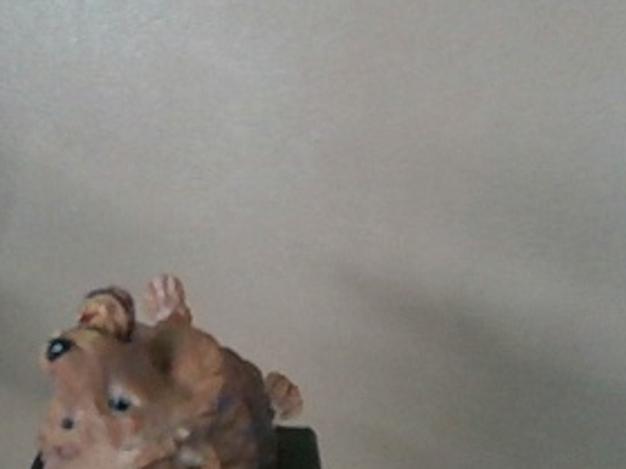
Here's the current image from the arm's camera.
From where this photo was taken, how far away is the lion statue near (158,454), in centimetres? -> 11.2 cm
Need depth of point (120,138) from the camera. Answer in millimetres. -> 289 mm
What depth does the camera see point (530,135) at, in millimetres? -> 278 mm
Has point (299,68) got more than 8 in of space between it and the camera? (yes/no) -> yes
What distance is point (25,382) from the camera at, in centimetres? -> 30.5 cm
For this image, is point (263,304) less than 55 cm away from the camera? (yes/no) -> yes
